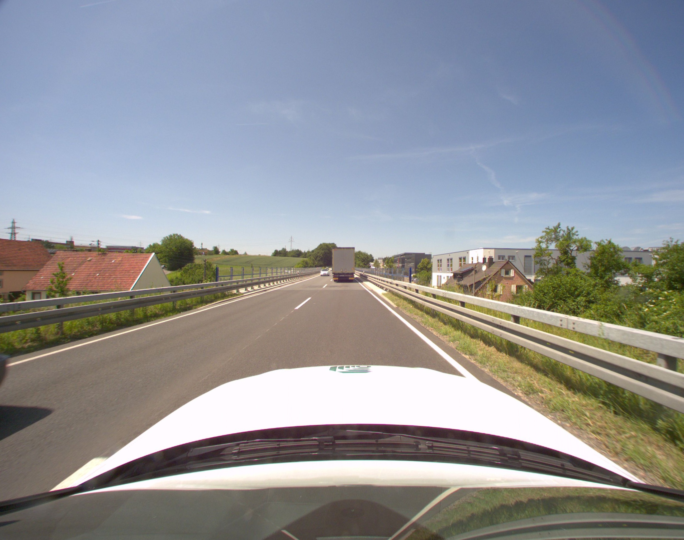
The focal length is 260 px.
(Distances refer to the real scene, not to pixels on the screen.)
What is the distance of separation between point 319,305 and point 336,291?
7.37 meters

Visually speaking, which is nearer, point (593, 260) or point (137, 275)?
point (593, 260)

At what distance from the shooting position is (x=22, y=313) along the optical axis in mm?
2908

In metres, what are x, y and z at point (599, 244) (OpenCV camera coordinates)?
(15.93, -1.51, 16.14)

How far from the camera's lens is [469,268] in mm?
47090

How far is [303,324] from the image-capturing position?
724 centimetres

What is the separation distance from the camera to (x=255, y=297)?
14.6 meters

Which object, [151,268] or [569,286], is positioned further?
[151,268]

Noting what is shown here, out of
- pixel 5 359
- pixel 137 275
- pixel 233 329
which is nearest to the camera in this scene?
pixel 5 359

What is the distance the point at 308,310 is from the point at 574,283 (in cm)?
1701

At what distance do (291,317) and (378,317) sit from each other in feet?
9.09

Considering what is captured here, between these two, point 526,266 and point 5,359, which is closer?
point 5,359

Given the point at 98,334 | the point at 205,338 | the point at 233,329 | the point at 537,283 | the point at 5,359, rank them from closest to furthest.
the point at 5,359 < the point at 98,334 < the point at 205,338 < the point at 233,329 < the point at 537,283

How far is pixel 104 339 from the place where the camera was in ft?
12.7

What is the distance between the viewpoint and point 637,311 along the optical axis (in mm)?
11002

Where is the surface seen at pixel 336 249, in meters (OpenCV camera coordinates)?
(-1.17, -2.11, 28.36)

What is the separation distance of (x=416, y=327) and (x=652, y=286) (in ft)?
45.8

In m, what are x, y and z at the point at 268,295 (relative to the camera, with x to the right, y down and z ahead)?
(-4.69, 1.63, 15.38)

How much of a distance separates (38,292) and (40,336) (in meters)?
0.60

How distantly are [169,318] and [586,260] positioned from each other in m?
23.6

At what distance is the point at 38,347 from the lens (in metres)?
3.02

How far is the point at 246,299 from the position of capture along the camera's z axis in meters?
13.2

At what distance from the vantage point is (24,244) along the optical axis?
47492mm
